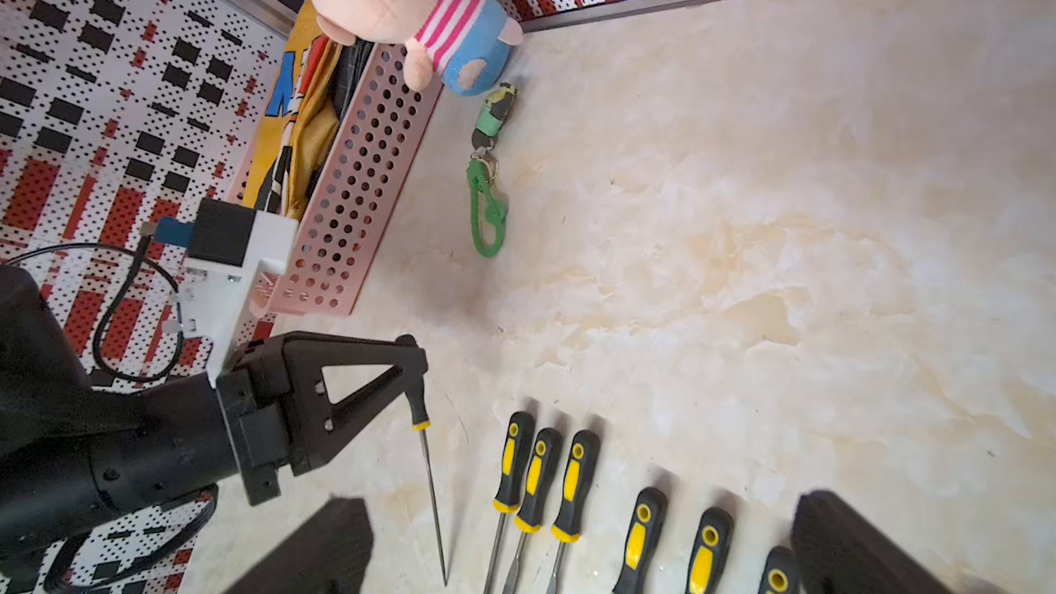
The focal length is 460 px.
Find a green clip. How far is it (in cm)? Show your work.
Position in the image: (477, 169)
Edges: (485, 160), (492, 257)
Size in the image = √((492 − 485)² + (257 − 160)²) = 97 px
Real size ≈ 8.9 cm
Distance = focal length × real size / size in the image = 460 × 8.9 / 97 = 42.2 cm
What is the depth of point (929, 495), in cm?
19.8
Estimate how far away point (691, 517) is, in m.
0.251
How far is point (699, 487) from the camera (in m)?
0.253
